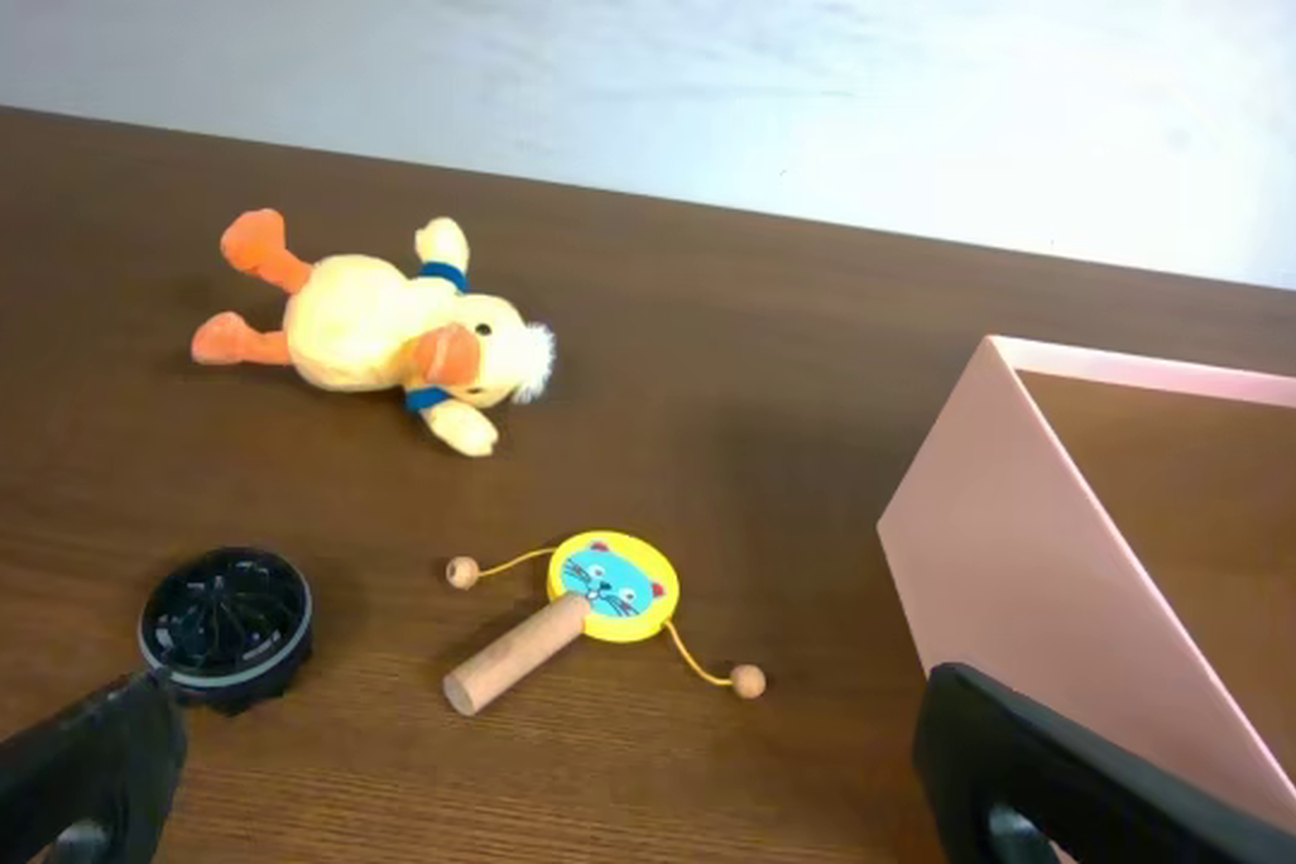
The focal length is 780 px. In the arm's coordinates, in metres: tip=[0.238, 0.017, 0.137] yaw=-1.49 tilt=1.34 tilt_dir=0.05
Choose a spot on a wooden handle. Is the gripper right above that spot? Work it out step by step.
Wooden handle: at (500, 663)
Spot straight below the gripper: below the picture
Error right in the picture ≈ 0.000 m
Error up in the picture ≈ 0.094 m
Picture right, in the arm's axes = (cos(yaw), sin(yaw)) = (cos(-1.49), sin(-1.49)) = (0.081, -0.997)
Picture up, in the arm's axes = (-sin(yaw), cos(yaw)) = (0.997, 0.081)
Move = error right × picture right + error up × picture up = 0.000 × (0.081, -0.997) + 0.094 × (0.997, 0.081) = (0.094, 0.008) m
Target = tip + move = (0.238, 0.017) + (0.094, 0.008) = (0.332, 0.025) m
Length of the move = √(0.094² + 0.008²) = 0.094 m
Lined up (within 0.02 m)? 0.094 ≥ 0.02, so no
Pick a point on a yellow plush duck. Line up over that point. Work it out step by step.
Yellow plush duck: at (385, 332)
Spot straight below the gripper: below the picture
Error right in the picture ≈ -0.060 m
Error up in the picture ≈ 0.236 m
Picture right, in the arm's axes = (cos(yaw), sin(yaw)) = (cos(-1.49), sin(-1.49)) = (0.081, -0.997)
Picture up, in the arm's axes = (-sin(yaw), cos(yaw)) = (0.997, 0.081)
Move = error right × picture right + error up × picture up = -0.060 × (0.081, -0.997) + 0.236 × (0.997, 0.081) = (0.230, 0.079) m
Target = tip + move = (0.238, 0.017) + (0.230, 0.079) = (0.468, 0.096) m
Length of the move = √(0.230² + 0.079²) = 0.243 m
Lined up already (within 0.02 m)? 0.243 ≥ 0.02, so no
